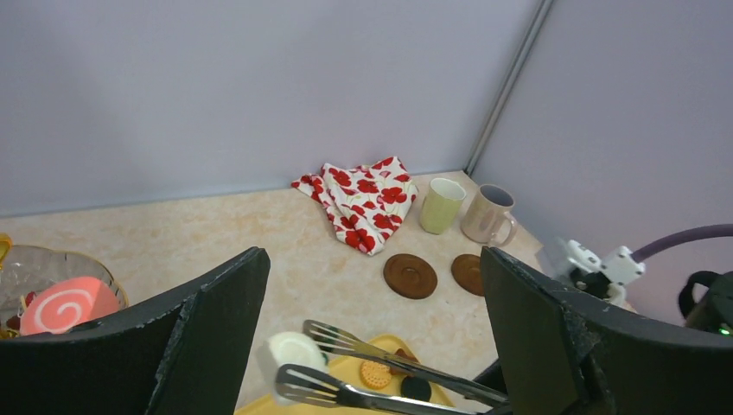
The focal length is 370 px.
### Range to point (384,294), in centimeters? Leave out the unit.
69.7

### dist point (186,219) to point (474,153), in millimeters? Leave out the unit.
839

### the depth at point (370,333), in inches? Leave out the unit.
24.6

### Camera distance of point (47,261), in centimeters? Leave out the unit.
31.3

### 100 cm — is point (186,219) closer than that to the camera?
Yes

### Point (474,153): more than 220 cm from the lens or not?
No

